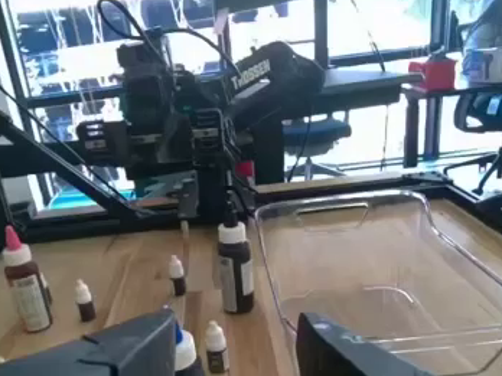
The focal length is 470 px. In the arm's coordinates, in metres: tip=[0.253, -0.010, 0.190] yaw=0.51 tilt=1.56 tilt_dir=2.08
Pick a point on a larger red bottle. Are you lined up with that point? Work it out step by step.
Larger red bottle: pixel (23, 275)
Going straight down, the gripper lands: below the picture
Offset right in the picture ≈ -0.211 m
Offset up in the picture ≈ 0.355 m
Picture right, in the arm's axes = (cos(yaw), sin(yaw)) = (cos(0.51), sin(0.51)) = (0.873, 0.488)
Picture up, in the arm's axes = (-sin(yaw), cos(yaw)) = (-0.488, 0.873)
Move = offset right × picture right + offset up × picture up = -0.211 × (0.873, 0.488) + 0.355 × (-0.488, 0.873) = (-0.357, 0.207) m
New position = tip + move = (0.253, -0.010) + (-0.357, 0.207) = (-0.104, 0.197) m
Distance to move = √((-0.357)² + 0.207²) = 0.413 m
Lined up (within 0.02 m)? 0.413 ≥ 0.02, so no
